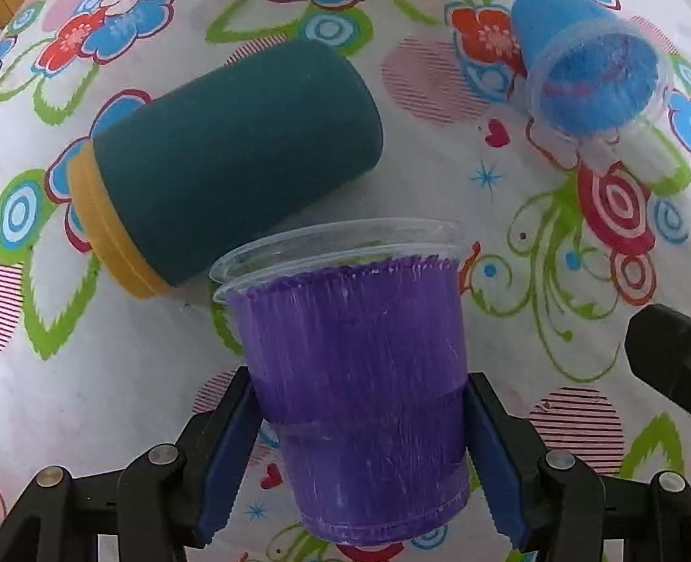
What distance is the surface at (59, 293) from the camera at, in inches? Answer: 6 in
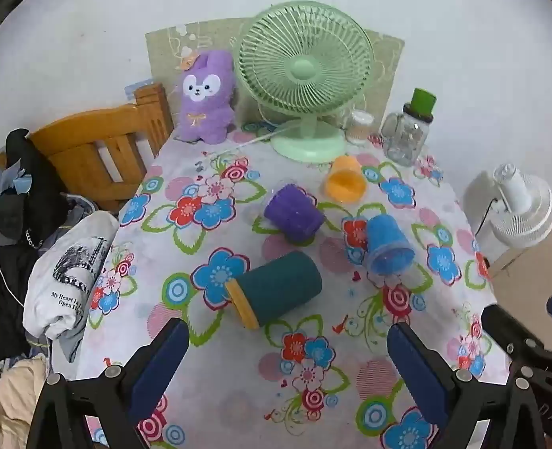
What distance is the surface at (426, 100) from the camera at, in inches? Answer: 15 in
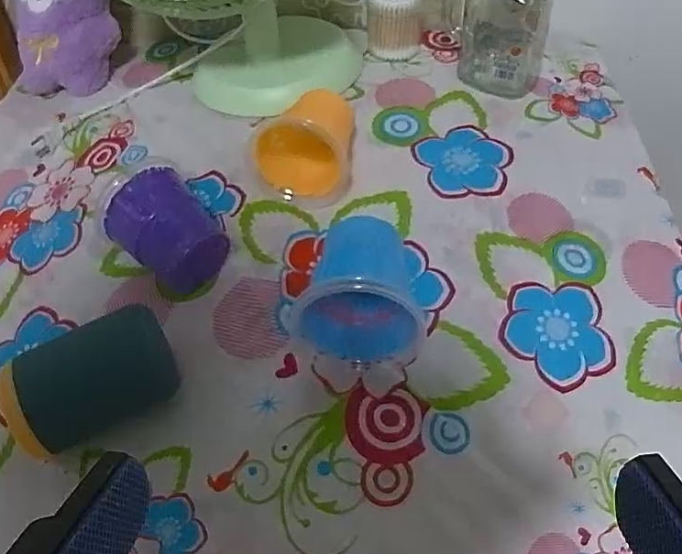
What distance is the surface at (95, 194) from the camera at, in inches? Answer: 19 in
